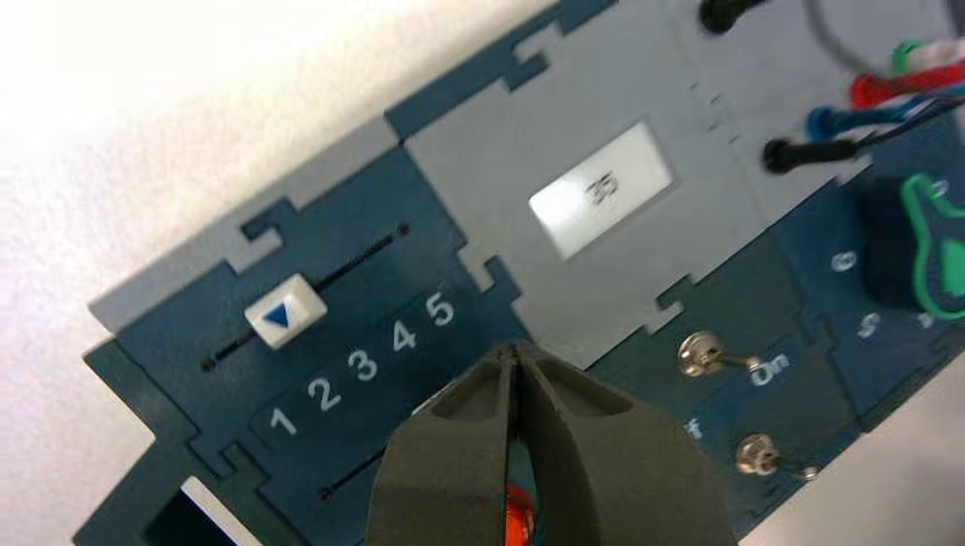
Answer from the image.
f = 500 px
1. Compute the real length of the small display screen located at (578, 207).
5.0 centimetres
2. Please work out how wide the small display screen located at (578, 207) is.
2.5 centimetres
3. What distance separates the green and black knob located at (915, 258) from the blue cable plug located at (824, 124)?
6.1 centimetres
